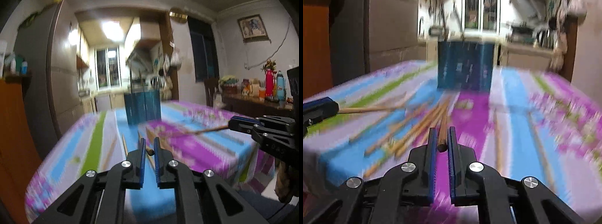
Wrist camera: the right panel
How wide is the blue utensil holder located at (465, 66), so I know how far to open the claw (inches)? Approximately 5.7 in.
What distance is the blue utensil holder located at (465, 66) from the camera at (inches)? Approximately 17.6 in.
